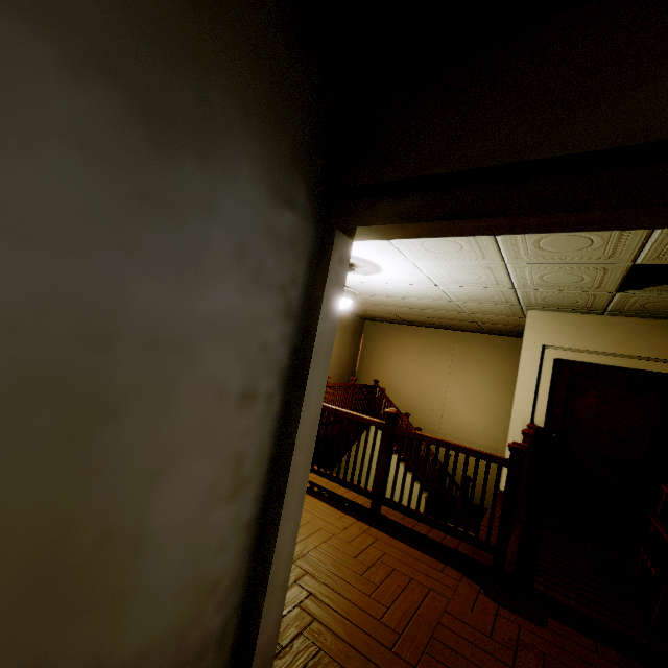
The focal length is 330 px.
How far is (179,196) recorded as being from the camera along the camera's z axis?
960 mm

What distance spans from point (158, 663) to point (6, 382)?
105 cm

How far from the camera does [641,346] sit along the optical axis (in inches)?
175

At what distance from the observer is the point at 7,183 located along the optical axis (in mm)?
673

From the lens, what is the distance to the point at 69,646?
87 cm

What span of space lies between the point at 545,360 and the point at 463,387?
4.05 m

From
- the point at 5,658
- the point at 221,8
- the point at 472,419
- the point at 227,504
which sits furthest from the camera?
the point at 472,419

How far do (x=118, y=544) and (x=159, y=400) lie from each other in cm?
41

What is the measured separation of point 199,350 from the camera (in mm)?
1077

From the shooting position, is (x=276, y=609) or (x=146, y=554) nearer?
(x=146, y=554)

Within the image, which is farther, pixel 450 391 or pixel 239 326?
pixel 450 391

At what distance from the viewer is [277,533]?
1.41 metres

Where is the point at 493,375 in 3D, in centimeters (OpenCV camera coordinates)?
(409, 106, 858)

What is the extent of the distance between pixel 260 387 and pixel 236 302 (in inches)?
14.1

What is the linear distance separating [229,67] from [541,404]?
5.53m

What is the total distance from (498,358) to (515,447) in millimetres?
6299

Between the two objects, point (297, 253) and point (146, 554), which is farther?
point (297, 253)

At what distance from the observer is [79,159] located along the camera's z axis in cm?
76

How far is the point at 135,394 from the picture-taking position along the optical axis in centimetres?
93

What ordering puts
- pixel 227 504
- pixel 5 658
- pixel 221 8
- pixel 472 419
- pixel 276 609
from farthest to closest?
pixel 472 419 → pixel 276 609 → pixel 227 504 → pixel 221 8 → pixel 5 658

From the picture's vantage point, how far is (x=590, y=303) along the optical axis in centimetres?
427

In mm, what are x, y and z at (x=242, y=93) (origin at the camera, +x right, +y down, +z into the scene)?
(-298, -784, 1089)

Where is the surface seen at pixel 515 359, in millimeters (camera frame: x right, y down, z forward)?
(4537, 641, 8367)
